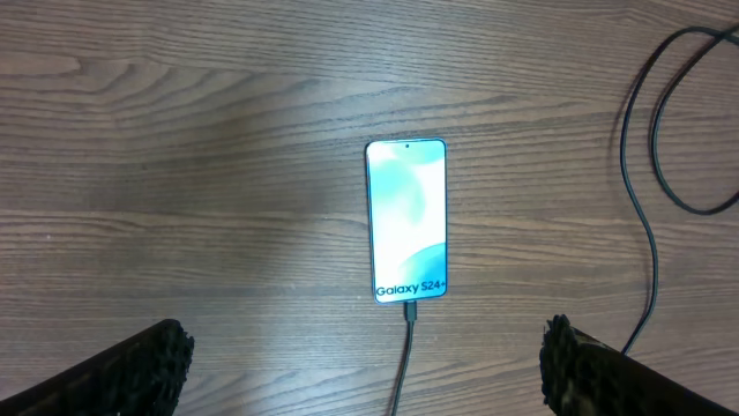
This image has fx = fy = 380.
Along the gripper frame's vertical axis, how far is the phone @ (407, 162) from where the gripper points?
down 4.2 cm

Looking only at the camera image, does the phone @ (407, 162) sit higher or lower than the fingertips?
higher

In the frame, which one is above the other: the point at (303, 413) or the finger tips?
the finger tips

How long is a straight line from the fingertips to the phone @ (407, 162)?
about 26.3 cm

